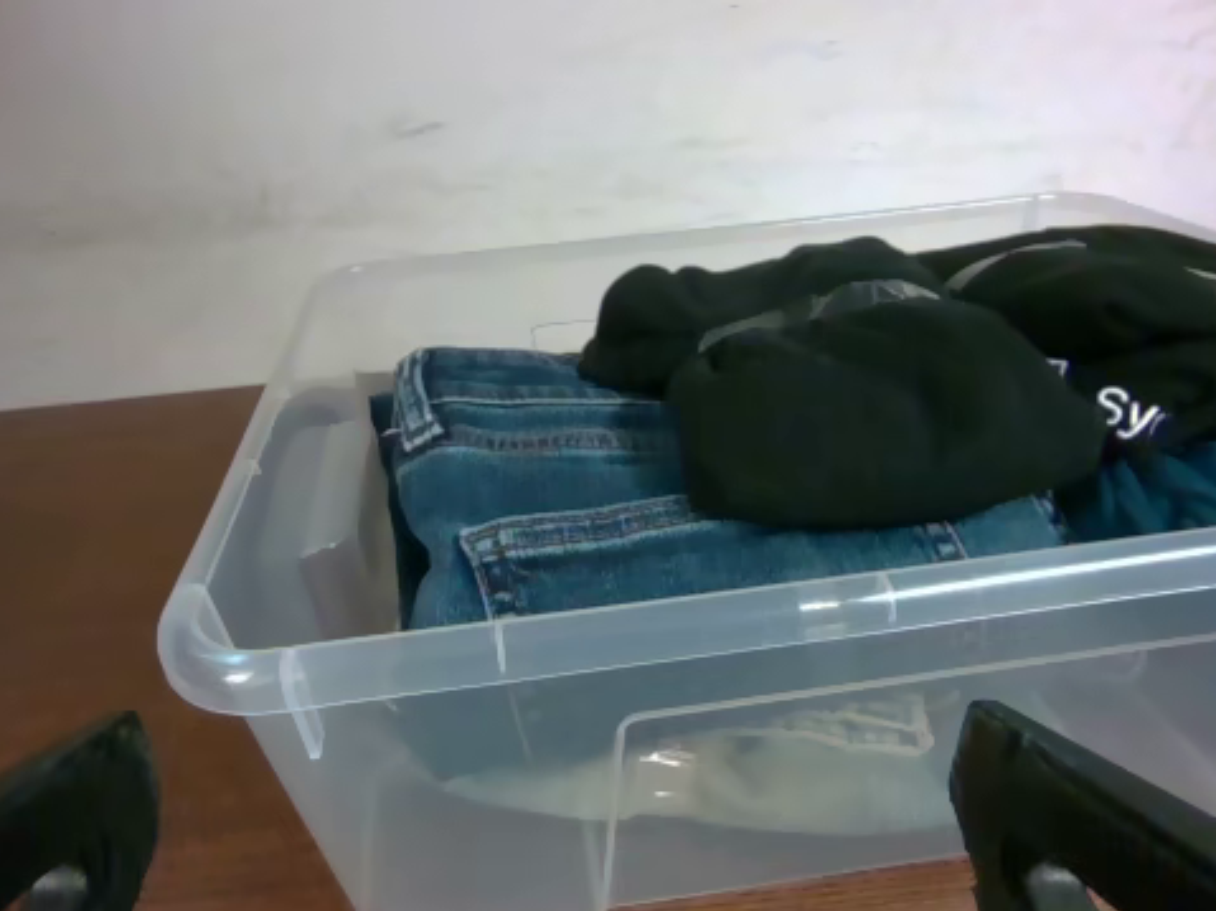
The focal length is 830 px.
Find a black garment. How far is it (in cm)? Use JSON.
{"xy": [877, 417], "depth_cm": 23.9}
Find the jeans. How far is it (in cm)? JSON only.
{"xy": [554, 524], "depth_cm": 23.8}
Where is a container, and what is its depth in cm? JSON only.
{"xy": [618, 714], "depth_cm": 19.9}
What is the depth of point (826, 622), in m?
0.177
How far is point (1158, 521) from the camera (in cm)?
24.1
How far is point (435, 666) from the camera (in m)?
0.174
